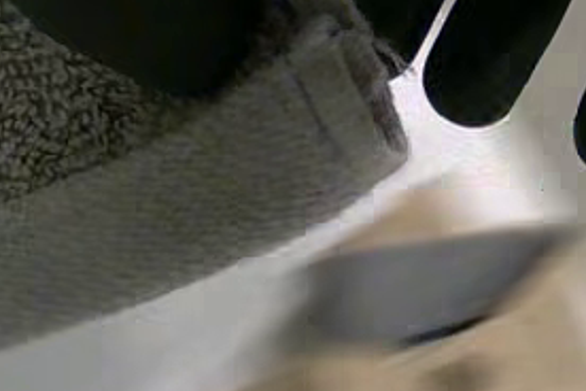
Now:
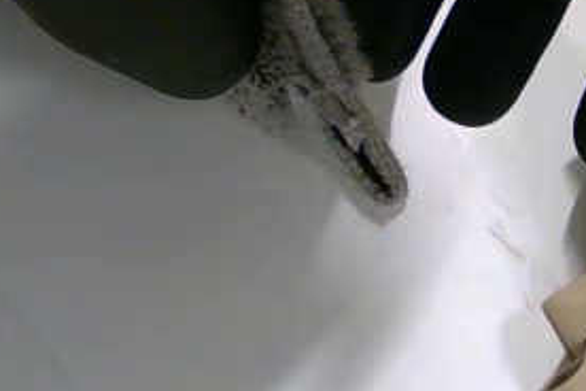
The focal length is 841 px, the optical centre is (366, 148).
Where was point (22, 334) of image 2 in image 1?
out of view
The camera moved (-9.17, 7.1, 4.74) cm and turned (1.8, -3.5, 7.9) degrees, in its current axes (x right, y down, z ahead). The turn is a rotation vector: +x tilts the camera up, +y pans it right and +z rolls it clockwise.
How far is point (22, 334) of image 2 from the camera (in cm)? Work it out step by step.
Same point in image 1: out of view, so can't triangulate
Estimated depth ≈ 14.6 cm
